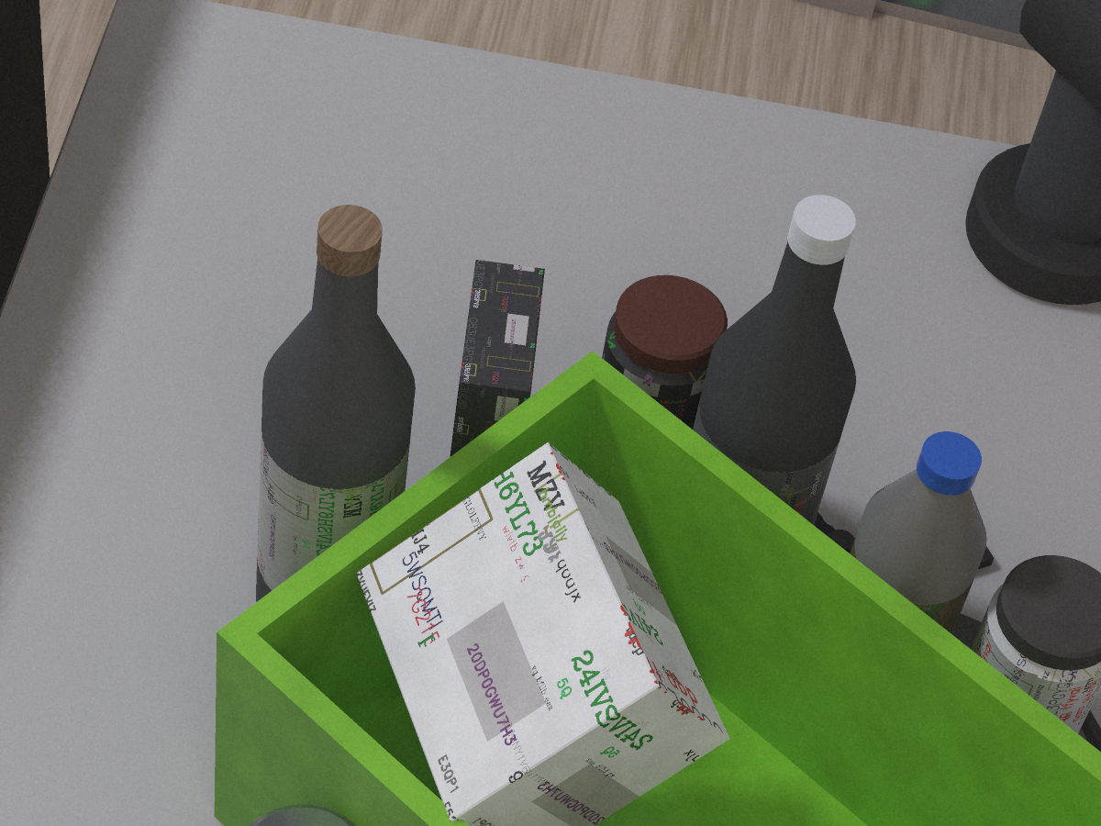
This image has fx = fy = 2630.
i need the depth for the box at pixel [539, 652]
Use metres. -> 1.19 m
From where this photo was taken, how far away is the bottle at pixel [332, 408] (metres)? -> 1.28 m
Which is further into the scene, the point at [432, 454] or the point at [1018, 790]? -> the point at [432, 454]
distance camera the point at [759, 664]
Use metres. -> 1.39 m
distance the bottle at pixel [332, 408] and the box at pixel [539, 652]
Use metres. -> 0.17 m
distance camera the point at [693, 707]
Use metres. -> 1.19 m
How far away does the point at [270, 718] sit from the point where this was shot (metres)? -> 1.24 m
Say whether the point at [728, 623] is located less than 0.98 m from the camera that shot this. Answer yes or no. -> no
